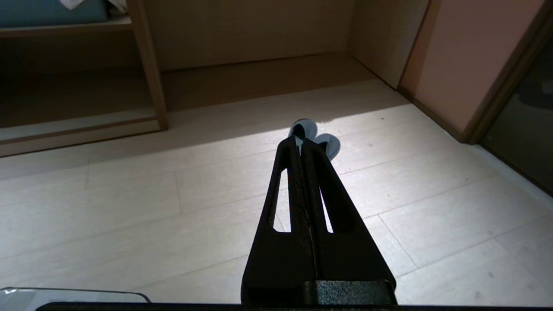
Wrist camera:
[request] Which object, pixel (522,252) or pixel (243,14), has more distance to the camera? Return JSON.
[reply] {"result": "pixel (243,14)"}
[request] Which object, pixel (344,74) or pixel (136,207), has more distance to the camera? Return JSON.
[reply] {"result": "pixel (344,74)"}
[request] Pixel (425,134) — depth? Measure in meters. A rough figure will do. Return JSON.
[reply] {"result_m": 1.2}
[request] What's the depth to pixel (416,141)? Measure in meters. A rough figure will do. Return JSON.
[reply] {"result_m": 1.2}
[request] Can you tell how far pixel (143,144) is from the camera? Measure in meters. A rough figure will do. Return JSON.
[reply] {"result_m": 1.1}
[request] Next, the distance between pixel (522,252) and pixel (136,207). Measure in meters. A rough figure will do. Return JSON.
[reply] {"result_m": 1.2}
